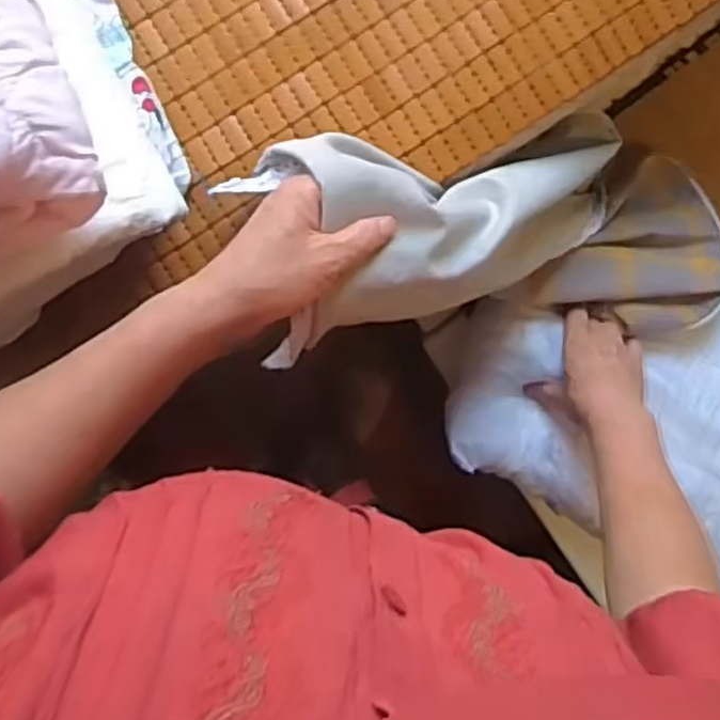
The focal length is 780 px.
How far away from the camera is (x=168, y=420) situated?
2.478 ft

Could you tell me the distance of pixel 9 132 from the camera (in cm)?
39.9

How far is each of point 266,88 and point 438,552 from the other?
380mm

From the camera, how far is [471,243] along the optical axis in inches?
21.05

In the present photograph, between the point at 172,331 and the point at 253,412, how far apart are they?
36.3cm

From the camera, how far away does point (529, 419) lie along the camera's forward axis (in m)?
0.747

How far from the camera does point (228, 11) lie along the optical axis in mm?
592

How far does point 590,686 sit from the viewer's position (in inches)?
13.64

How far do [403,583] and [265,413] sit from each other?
0.453 meters

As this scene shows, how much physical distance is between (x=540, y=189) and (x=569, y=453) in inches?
10.43

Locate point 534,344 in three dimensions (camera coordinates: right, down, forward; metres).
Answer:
(0.166, -0.018, 0.735)

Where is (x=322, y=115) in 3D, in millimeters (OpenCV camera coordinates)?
(-29, -194, 599)

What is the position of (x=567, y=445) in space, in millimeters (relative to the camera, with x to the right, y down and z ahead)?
(193, 73, 733)

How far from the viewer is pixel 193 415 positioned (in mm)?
766

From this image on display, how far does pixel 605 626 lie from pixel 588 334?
0.355 m

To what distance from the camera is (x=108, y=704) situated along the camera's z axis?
26.9 centimetres

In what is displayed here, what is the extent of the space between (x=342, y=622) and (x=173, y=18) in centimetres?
47.4

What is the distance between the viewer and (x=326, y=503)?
1.348 feet
